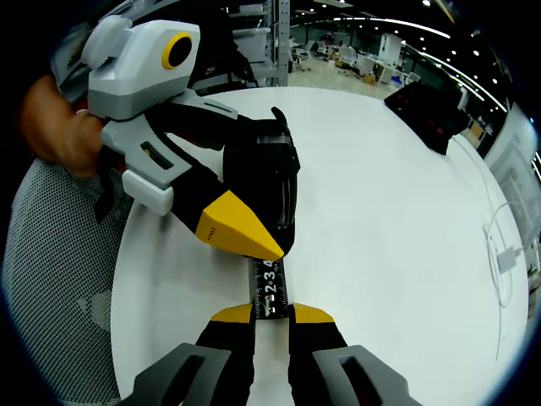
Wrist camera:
Distance (the black tape measure at column 269, row 182, the surface at column 340, row 324): 120 millimeters
camera depth of the black tape measure at column 269, row 182: 109 millimeters
lens-to-surface at column 138, row 128 distance: 86 millimeters
